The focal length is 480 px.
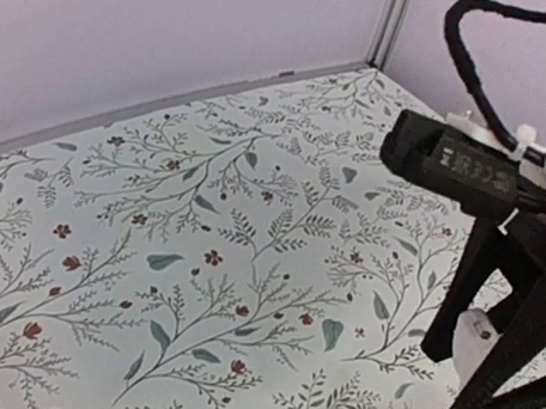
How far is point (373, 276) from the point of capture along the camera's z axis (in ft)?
1.51

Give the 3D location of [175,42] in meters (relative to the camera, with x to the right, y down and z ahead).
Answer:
(-0.121, -0.207, 0.579)

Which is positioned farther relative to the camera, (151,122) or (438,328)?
(151,122)

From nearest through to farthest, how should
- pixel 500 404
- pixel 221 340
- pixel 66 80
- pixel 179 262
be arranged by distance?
1. pixel 500 404
2. pixel 221 340
3. pixel 179 262
4. pixel 66 80

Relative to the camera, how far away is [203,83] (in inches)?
25.85

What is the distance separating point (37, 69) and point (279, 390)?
41.7 centimetres

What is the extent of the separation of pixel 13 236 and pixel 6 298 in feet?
0.23

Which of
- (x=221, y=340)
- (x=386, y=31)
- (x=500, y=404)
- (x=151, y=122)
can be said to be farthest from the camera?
(x=386, y=31)

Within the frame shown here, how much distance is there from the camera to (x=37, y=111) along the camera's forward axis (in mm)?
508

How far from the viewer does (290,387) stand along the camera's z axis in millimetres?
354

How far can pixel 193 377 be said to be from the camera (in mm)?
342

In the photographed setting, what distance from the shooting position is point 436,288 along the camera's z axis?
1.526 ft

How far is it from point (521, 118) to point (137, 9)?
0.59 m

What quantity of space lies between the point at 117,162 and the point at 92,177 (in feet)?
0.12

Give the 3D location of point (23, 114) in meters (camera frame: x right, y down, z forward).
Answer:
(-0.285, -0.108, 0.496)

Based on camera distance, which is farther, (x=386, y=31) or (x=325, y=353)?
(x=386, y=31)

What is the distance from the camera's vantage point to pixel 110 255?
1.332 ft

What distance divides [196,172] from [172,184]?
0.04 m

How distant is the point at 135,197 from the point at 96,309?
0.14 metres

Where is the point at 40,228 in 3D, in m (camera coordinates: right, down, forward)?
(-0.215, 0.020, 0.407)

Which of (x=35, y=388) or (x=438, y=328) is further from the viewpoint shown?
(x=35, y=388)

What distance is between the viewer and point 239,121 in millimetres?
598

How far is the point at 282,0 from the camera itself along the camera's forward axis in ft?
2.13
